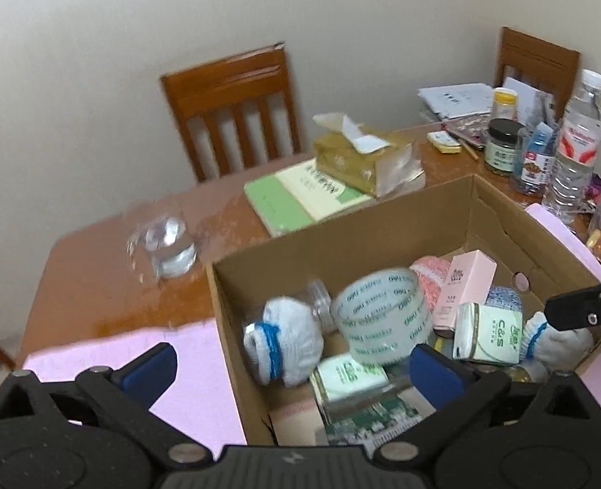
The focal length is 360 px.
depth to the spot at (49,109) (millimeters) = 874
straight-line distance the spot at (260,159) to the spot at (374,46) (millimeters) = 550
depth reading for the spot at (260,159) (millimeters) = 1160
